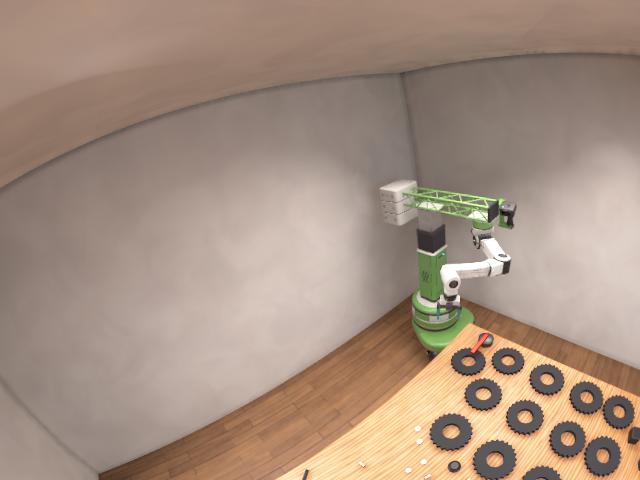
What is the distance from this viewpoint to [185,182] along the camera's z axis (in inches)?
63.43

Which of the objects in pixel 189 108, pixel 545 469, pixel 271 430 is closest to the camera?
pixel 545 469

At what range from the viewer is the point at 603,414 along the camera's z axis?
717 millimetres

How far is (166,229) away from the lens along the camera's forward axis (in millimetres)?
1606

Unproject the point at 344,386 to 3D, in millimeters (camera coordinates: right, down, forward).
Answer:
(199, 1191, 2218)

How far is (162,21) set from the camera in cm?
38.3

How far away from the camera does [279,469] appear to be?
161.2 centimetres

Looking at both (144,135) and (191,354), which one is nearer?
(144,135)

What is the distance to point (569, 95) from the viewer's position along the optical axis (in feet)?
4.184

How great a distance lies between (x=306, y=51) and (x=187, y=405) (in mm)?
2407

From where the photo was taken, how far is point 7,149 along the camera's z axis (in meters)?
0.548

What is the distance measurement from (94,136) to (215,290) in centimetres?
121.3

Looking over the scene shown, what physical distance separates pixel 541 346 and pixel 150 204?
3104mm

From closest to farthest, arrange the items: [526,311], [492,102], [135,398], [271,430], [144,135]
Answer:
[144,135] → [135,398] → [492,102] → [271,430] → [526,311]

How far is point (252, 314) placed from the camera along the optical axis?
81.43 inches

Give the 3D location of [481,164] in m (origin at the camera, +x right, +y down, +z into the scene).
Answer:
(1.298, -0.607, 2.102)

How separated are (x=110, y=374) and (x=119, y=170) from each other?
1.341m

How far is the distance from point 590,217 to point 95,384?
360.2 centimetres

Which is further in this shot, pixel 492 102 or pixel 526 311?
pixel 526 311

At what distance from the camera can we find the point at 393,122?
7.928 feet

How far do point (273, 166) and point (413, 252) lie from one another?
1759mm

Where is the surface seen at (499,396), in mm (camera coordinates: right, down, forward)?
(817, 713, 1055)

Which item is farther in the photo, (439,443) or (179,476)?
(179,476)
